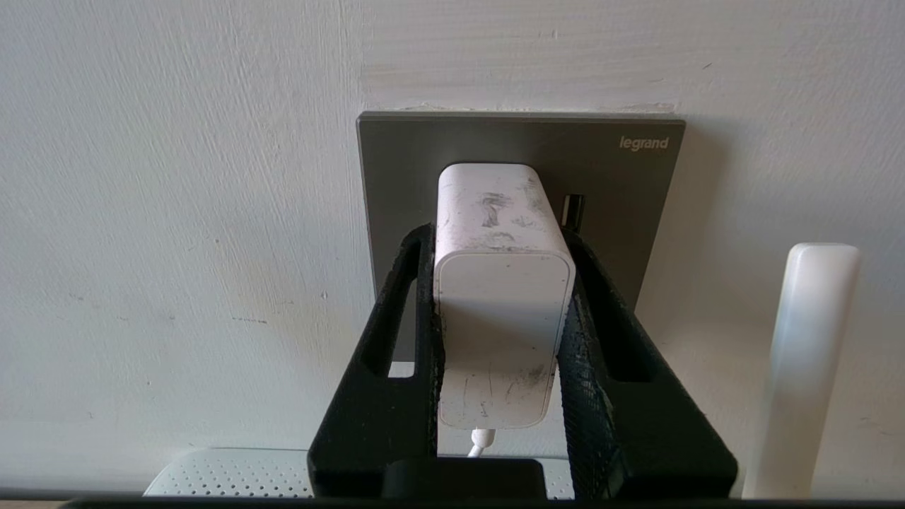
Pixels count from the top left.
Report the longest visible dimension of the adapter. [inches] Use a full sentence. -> The overall length of the adapter works out to 2.8 inches.
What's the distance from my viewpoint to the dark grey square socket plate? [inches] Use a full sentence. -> Seen from the camera, the dark grey square socket plate lies at a depth of 5.0 inches.
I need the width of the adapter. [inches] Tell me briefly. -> Edge to edge, the adapter spans 1.1 inches.
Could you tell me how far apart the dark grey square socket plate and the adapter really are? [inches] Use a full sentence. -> A straight line from the dark grey square socket plate to the adapter would be 1.9 inches long.
